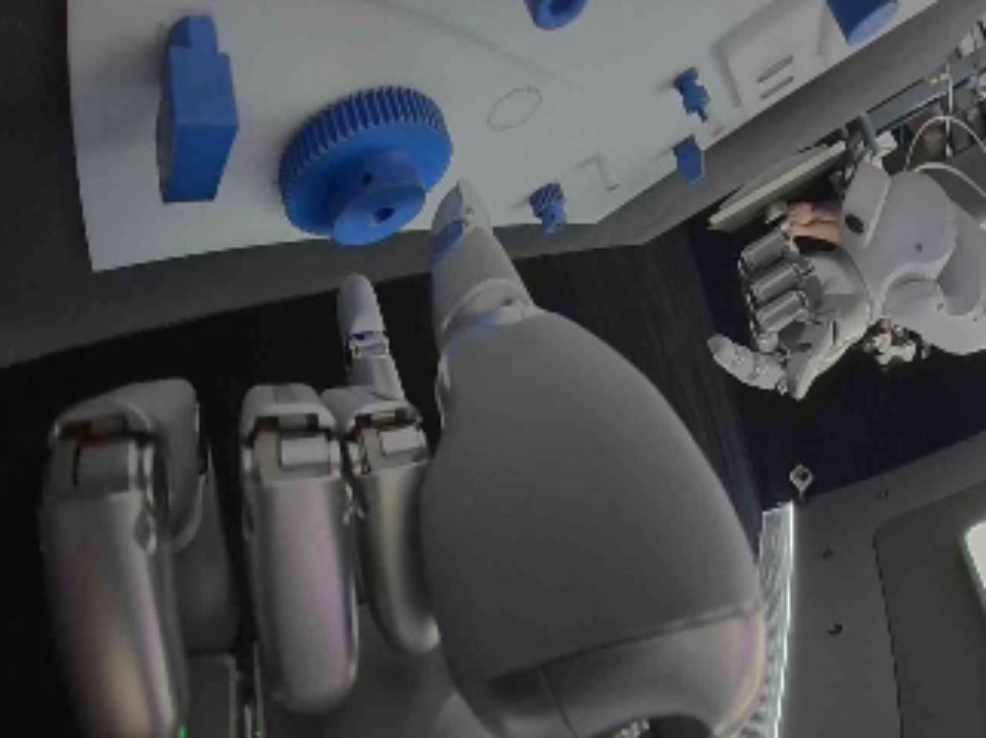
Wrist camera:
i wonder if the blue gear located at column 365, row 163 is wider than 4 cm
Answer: yes
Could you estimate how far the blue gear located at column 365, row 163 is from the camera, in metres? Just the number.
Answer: 0.119
